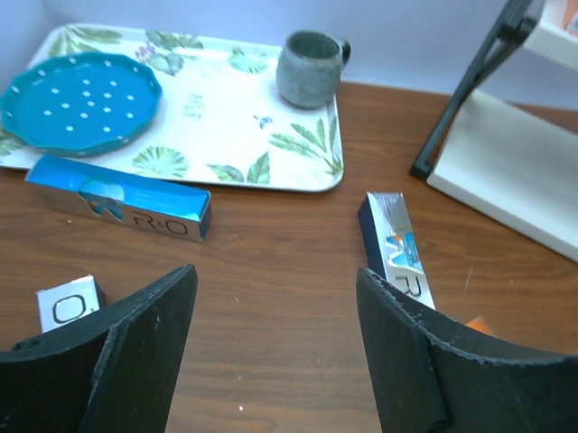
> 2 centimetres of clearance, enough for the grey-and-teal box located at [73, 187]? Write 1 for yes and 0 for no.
0
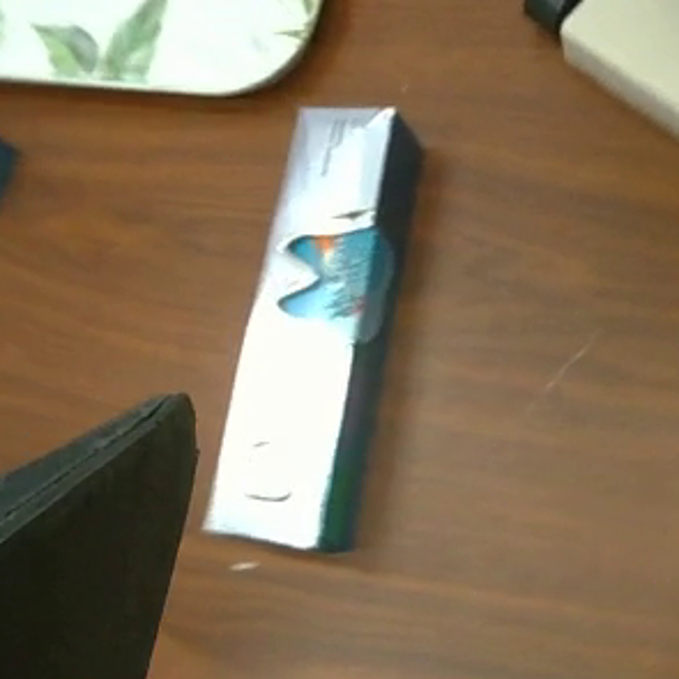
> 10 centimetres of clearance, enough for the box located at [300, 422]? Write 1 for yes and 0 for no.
1
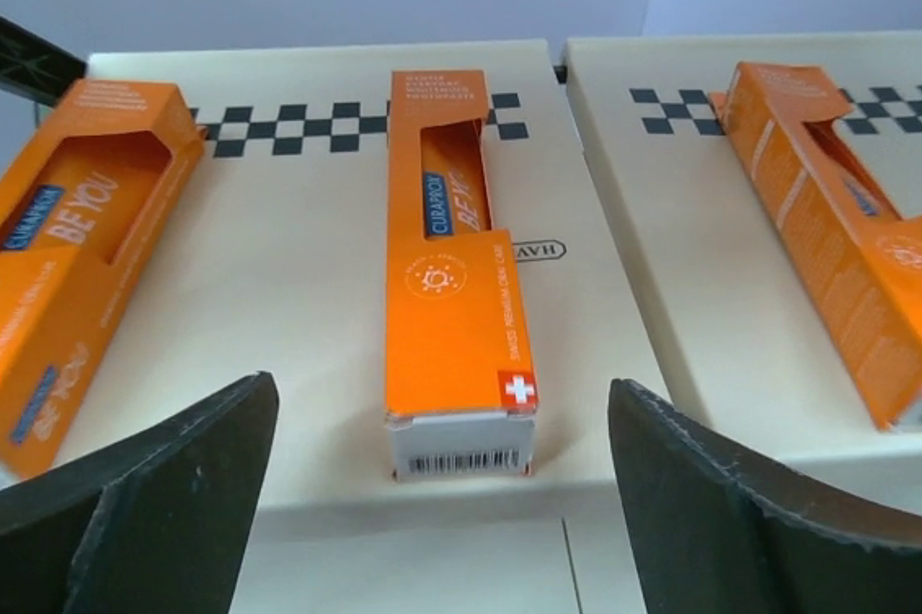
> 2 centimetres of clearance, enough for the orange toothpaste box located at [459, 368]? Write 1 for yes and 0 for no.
0
